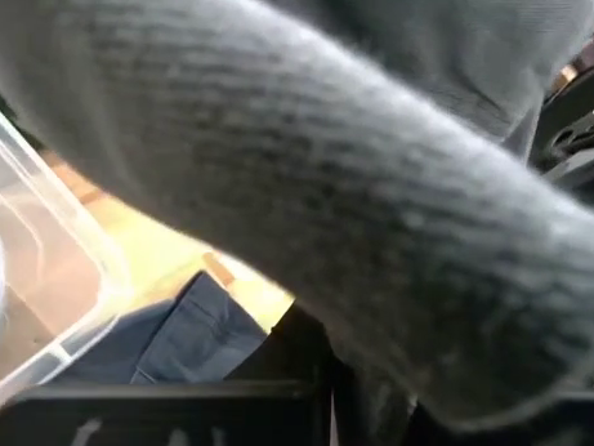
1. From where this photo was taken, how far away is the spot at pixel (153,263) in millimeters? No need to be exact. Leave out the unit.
384
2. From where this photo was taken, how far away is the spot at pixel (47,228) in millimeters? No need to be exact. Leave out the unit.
351
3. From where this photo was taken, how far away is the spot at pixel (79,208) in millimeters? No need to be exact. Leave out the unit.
224
